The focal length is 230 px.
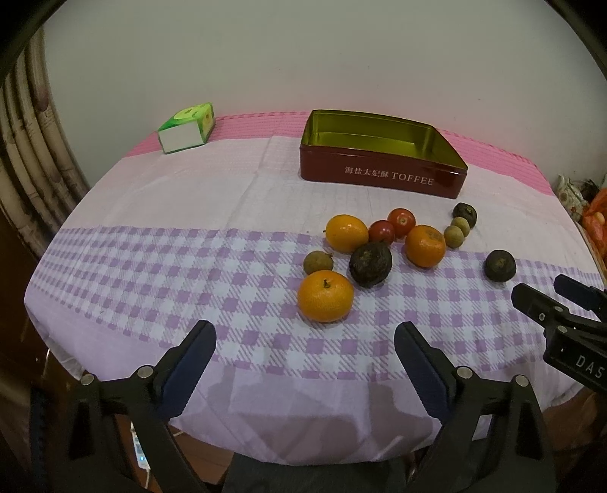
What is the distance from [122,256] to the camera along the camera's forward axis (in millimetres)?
223

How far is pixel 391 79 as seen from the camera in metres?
0.39

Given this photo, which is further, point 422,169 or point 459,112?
point 459,112

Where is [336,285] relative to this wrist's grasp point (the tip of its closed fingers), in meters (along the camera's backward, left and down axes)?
(-0.033, -0.023, -0.014)

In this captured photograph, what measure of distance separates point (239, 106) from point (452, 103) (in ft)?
1.74

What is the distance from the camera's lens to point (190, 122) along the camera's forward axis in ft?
1.17

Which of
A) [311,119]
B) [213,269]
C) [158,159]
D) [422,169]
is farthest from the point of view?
[158,159]

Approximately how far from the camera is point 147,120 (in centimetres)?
49.6

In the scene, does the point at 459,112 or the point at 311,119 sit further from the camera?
the point at 459,112

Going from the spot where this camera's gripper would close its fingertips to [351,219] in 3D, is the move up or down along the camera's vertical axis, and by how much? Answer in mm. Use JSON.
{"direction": "up", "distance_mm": 67}

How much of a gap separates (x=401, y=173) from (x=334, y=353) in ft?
0.75

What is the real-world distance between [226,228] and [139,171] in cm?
30.0

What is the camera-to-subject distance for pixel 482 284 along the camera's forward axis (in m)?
0.19

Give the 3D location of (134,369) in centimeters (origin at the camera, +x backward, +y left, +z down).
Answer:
(-14.5, 14.8, 9.9)

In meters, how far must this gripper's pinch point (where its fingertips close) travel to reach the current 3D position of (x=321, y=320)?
0.04

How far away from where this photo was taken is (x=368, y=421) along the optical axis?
0.13 meters

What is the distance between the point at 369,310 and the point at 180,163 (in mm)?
390

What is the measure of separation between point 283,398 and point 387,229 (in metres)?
0.17

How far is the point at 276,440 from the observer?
0.12 m

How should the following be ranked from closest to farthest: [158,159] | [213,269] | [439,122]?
[213,269]
[158,159]
[439,122]

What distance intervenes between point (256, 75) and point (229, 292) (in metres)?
0.51

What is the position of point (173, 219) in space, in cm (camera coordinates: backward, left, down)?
(-26.0, 16.6, -4.7)

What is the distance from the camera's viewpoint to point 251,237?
0.23m

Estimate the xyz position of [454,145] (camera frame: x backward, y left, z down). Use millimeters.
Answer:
(-396, -333, -244)

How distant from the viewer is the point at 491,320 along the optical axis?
0.16 meters

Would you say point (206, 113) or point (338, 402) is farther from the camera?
point (206, 113)

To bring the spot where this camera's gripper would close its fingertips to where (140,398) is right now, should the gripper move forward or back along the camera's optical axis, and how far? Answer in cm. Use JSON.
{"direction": "back", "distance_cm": 8.2}
